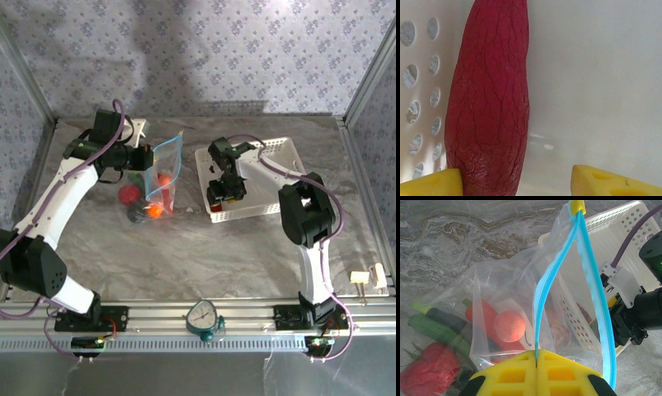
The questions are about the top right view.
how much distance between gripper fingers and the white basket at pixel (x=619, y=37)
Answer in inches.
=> 2.9 in
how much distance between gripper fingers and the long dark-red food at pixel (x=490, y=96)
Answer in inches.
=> 1.4 in
